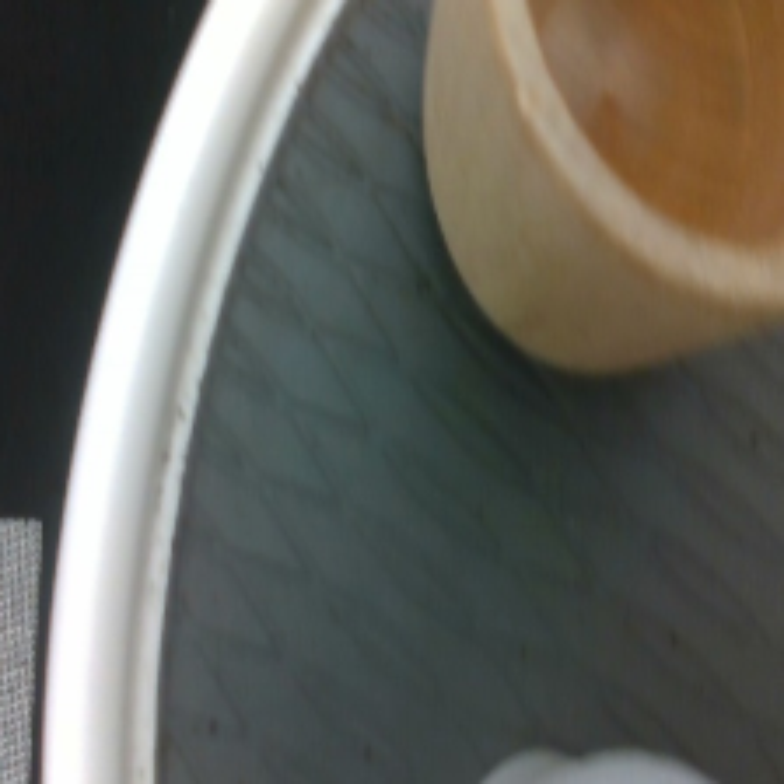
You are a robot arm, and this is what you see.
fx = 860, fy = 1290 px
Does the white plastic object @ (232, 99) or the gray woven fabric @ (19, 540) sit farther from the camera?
gray woven fabric
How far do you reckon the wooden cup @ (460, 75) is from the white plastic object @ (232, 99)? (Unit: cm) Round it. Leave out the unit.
5
